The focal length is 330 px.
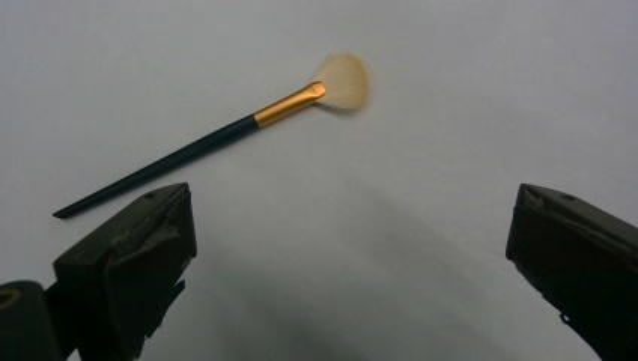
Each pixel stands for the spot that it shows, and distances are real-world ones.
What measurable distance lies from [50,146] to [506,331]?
23.6 centimetres

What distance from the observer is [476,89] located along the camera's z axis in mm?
153

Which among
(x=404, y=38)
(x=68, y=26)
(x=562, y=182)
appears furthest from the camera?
(x=68, y=26)

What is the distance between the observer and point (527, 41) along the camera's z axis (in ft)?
0.508

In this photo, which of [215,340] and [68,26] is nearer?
[215,340]

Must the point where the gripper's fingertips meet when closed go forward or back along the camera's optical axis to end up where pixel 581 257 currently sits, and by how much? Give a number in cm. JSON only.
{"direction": "back", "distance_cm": 4.6}

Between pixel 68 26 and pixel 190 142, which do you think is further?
pixel 68 26

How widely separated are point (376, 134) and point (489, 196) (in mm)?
56

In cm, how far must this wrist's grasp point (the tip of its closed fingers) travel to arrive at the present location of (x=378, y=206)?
3.9

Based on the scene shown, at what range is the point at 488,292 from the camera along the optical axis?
0.136 m

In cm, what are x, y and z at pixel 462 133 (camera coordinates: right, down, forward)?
(6.6, -2.1, 14.9)

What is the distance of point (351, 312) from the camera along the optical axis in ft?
0.458

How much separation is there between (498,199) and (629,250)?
8.6 centimetres

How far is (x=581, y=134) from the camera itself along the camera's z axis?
0.144m

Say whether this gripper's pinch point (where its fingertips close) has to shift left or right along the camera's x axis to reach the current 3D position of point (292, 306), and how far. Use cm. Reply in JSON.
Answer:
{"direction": "left", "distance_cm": 2.0}

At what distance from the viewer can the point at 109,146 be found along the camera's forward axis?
16.8 centimetres

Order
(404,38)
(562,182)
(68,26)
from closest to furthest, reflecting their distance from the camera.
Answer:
(562,182), (404,38), (68,26)

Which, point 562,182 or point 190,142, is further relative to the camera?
point 190,142

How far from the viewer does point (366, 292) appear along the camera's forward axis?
14.0 cm

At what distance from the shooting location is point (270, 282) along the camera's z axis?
0.145 meters

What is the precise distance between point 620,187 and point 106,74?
0.255 metres

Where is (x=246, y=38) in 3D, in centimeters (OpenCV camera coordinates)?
(-3.8, -7.4, 17.1)

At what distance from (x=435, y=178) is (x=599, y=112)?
0.079m

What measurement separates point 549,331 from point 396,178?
0.087 meters

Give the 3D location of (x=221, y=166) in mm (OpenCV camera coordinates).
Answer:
(-47, -7, 158)

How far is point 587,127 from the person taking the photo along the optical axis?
5.67 inches

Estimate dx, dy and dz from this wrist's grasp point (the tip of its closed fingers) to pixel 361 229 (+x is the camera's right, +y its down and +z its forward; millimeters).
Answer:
(10, 15, 33)
